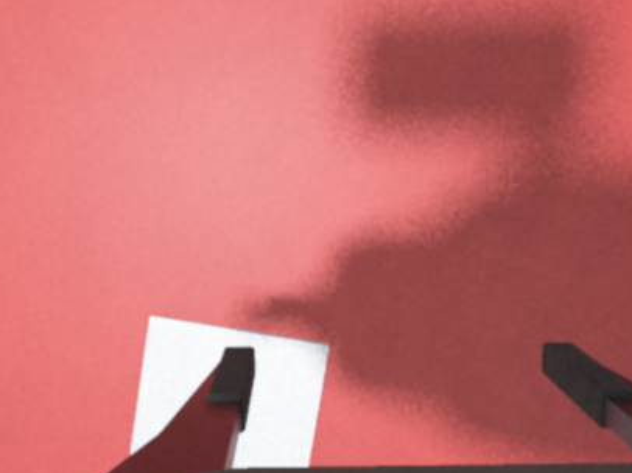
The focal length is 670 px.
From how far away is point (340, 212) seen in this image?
0.706ft

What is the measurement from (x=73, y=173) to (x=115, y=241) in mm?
26

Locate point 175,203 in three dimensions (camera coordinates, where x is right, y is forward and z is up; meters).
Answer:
(-0.046, 0.215, 0.011)

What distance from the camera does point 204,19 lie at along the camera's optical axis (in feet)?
0.673

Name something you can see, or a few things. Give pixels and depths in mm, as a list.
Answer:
- tile [274,392]: 222 mm

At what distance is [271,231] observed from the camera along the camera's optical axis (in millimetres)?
216

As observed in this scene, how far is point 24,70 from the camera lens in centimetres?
20.8

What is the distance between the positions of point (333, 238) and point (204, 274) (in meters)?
0.044

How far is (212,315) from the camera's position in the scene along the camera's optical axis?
0.724 feet

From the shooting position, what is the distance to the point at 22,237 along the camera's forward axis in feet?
0.709

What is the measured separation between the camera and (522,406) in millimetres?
226

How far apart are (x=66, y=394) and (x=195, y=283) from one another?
0.058m

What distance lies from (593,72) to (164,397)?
0.173 m

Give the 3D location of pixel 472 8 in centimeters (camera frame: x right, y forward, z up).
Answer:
(4.8, 20.5, 7.1)

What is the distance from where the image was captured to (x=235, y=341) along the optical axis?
0.219m
